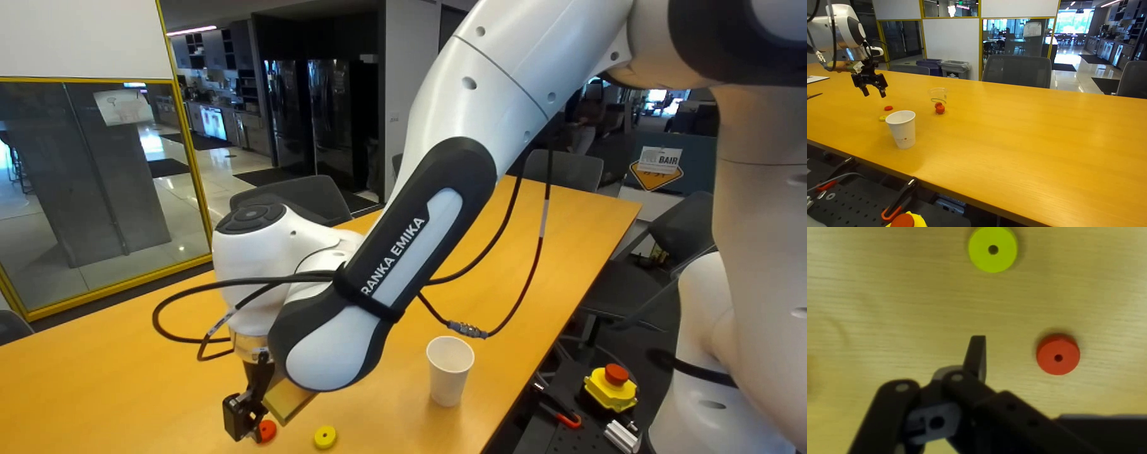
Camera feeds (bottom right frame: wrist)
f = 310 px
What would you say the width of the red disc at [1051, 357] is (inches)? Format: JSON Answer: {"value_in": 1.5}
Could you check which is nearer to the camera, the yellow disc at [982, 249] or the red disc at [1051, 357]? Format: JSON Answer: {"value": "yellow disc"}
